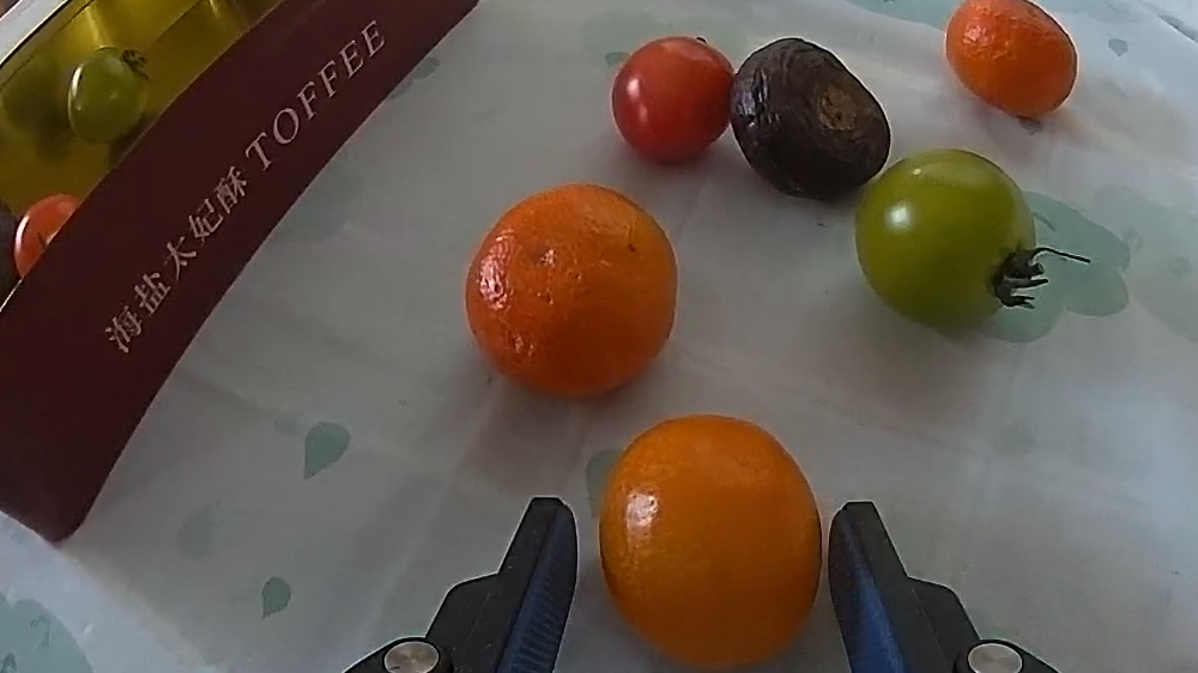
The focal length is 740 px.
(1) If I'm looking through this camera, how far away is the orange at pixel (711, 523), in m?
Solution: About 0.100 metres.
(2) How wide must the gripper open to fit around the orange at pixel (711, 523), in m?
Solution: Best guess: 0.033 metres.
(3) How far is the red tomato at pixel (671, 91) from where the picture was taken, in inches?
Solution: I'd say 6.5 inches.
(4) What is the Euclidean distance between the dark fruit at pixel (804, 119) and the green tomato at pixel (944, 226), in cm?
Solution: Somewhere around 4.5 centimetres.
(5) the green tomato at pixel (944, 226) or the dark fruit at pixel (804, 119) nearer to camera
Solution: The green tomato is closer to the camera.
